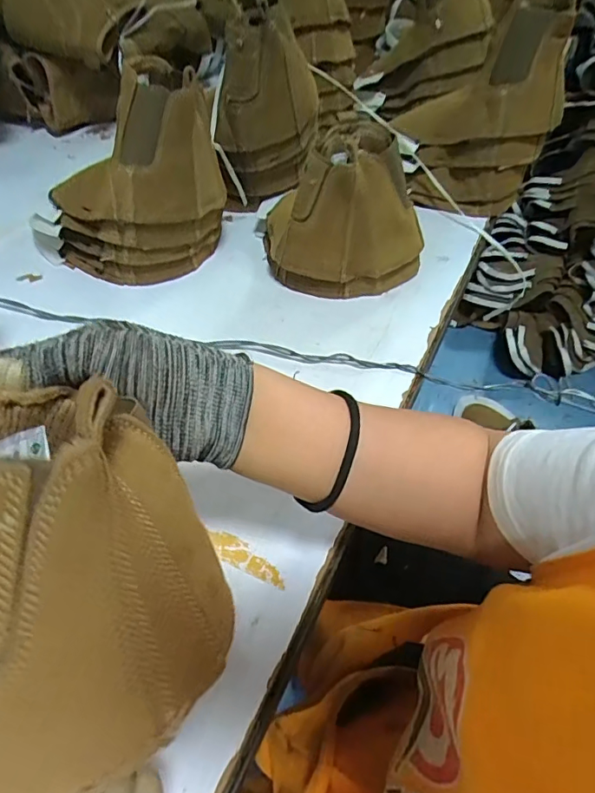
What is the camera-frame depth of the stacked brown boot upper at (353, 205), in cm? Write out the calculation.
Edges: (347, 112), (347, 299)
Actual span across the view ≈ 21.0 cm
Span in pixels = 299 − 112 = 187 px
Focal length ≈ 510 px
Depth = focal length × actual span ÷ span in pixels = 510 × 21.0 ÷ 187 = 57.3 cm
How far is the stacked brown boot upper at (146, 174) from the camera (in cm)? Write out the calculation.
Edges: (134, 58), (134, 286)
Actual span across the view ≈ 25.6 cm
Span in pixels = 286 − 58 = 228 px
Depth = focal length × actual span ÷ span in pixels = 510 × 25.6 ÷ 228 = 57.3 cm
